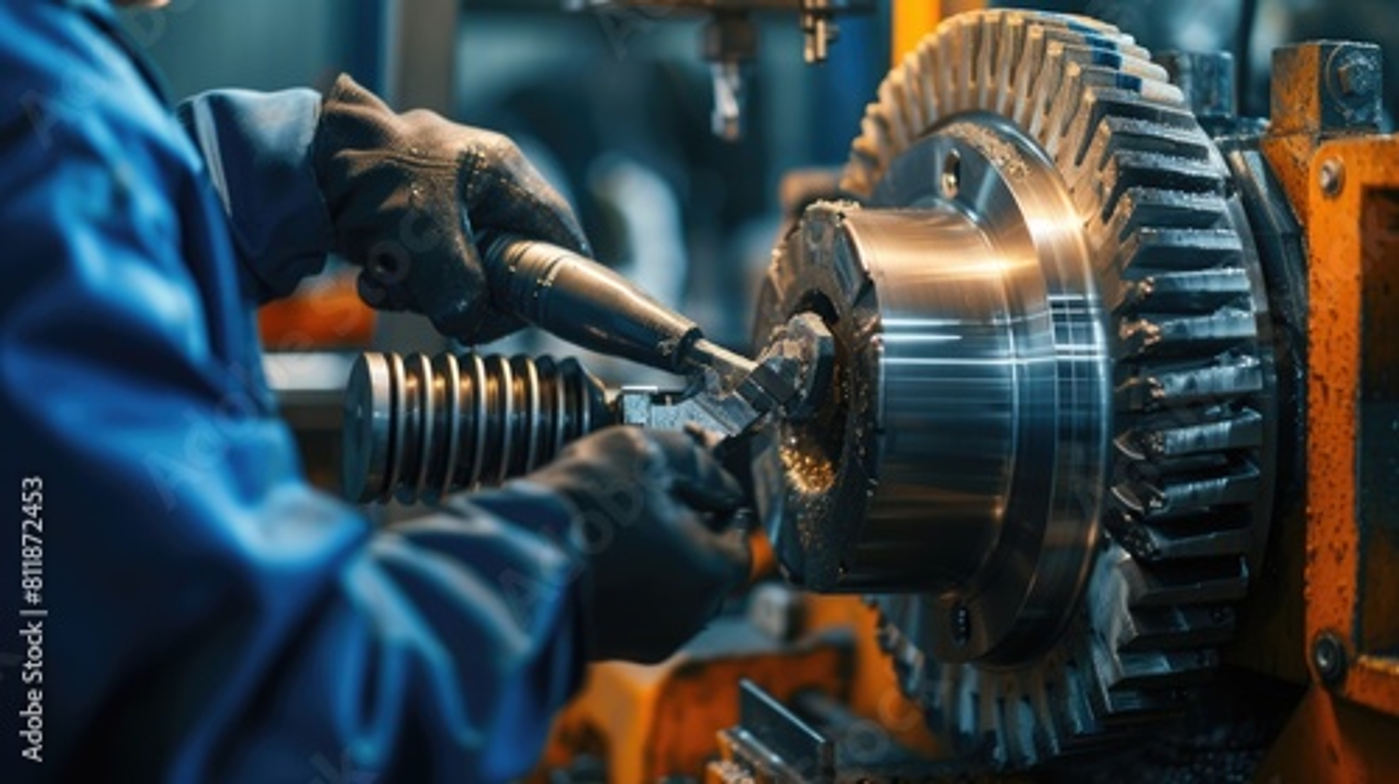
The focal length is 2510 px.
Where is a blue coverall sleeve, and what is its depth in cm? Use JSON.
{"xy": [264, 180], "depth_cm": 142.5}
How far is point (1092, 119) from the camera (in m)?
1.275
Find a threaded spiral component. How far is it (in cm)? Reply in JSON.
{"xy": [460, 421], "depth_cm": 131.6}
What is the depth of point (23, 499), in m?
0.992
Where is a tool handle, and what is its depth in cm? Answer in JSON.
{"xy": [586, 303], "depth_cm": 134.2}
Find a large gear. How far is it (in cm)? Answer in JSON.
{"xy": [1145, 404], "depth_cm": 123.1}
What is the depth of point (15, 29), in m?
1.007
